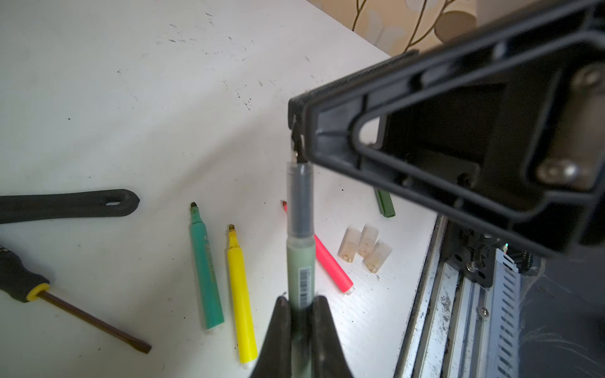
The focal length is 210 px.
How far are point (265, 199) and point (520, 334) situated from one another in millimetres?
349

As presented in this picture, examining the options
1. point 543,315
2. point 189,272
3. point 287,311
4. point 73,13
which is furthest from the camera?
point 73,13

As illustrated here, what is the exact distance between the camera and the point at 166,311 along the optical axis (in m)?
0.192

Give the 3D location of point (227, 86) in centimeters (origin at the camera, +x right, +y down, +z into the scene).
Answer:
(-11.4, -14.6, 32.2)

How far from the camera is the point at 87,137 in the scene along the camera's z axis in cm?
24.2

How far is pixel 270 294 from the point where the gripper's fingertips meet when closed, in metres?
0.136

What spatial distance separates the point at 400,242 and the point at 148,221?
297 millimetres

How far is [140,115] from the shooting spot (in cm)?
26.8

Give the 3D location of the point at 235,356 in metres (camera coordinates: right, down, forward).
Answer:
(-0.060, 0.141, 0.189)

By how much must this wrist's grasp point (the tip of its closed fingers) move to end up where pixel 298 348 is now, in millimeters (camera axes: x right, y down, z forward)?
(-1, 9, -10)

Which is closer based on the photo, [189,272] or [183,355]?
[183,355]

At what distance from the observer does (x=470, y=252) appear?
11.15 inches

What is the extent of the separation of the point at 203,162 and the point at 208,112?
0.078 metres

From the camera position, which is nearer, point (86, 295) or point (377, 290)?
point (86, 295)

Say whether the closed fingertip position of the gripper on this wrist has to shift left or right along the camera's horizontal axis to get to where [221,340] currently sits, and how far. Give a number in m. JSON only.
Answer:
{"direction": "left", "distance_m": 0.073}

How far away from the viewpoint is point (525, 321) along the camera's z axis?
0.875 feet

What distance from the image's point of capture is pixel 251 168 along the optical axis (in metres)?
0.272

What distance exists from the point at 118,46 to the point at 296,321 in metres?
0.424

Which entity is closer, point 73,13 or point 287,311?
point 287,311

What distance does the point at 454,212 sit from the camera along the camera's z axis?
0.061 metres

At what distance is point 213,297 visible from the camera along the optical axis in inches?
7.67

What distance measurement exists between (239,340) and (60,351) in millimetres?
137

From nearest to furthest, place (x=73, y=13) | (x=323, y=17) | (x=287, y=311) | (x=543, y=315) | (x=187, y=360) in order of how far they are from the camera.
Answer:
1. (x=287, y=311)
2. (x=187, y=360)
3. (x=543, y=315)
4. (x=73, y=13)
5. (x=323, y=17)

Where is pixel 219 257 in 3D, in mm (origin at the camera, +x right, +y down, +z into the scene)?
(-86, 67, 220)

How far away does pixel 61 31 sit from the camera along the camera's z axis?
297 mm

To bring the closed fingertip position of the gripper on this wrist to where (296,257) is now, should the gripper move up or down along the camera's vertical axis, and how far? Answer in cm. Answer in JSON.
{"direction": "up", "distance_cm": 2.6}

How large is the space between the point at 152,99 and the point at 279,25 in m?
0.286
